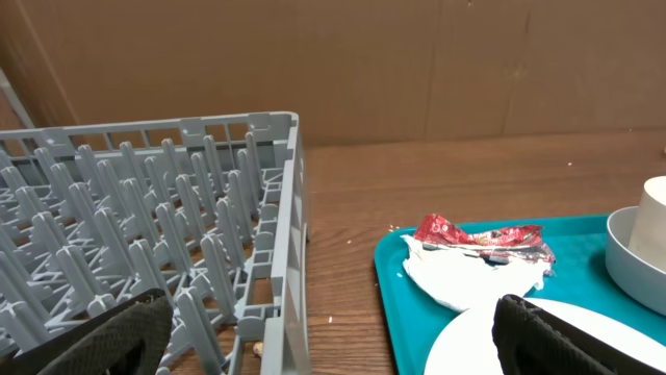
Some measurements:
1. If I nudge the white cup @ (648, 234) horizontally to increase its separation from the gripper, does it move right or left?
Right
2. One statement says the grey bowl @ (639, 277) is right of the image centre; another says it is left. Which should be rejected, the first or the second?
The second
